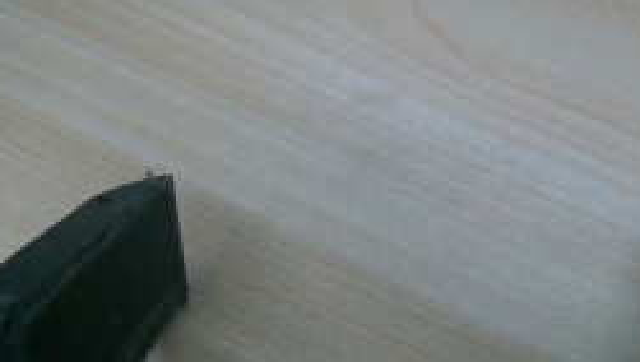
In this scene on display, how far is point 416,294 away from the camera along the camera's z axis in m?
0.096

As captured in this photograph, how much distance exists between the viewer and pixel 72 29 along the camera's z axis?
13.2 cm

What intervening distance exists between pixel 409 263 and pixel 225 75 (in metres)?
0.057

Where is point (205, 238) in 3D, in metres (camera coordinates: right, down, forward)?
(-0.021, 0.010, 0.106)

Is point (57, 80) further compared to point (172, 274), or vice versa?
point (57, 80)

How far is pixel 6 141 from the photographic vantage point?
12.1 centimetres

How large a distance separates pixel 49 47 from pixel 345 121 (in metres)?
0.069

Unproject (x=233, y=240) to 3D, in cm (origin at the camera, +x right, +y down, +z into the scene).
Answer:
(-1.5, 1.1, 10.5)

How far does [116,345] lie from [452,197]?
0.061 m

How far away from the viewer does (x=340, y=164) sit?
0.109 m

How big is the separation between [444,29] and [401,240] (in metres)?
0.051

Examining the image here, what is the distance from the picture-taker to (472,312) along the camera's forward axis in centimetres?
9.4

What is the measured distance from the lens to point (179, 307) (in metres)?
0.097

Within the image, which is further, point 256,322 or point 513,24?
point 513,24

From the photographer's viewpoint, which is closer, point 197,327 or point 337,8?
point 197,327

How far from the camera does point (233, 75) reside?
0.121 meters

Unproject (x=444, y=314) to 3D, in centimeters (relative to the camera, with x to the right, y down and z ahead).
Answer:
(2.2, 2.3, 9.4)

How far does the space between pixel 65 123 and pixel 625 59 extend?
4.69 inches

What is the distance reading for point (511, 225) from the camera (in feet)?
0.326

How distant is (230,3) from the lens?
0.130 metres
